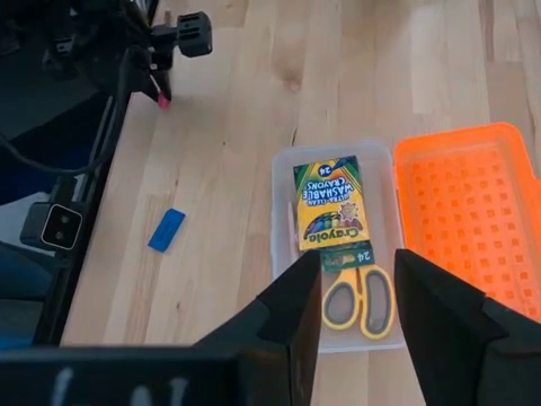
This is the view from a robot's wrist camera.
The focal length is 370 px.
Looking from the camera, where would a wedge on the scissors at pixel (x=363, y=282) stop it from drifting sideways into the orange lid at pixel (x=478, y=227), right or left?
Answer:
right
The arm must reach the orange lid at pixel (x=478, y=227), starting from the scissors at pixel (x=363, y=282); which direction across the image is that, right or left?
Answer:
right
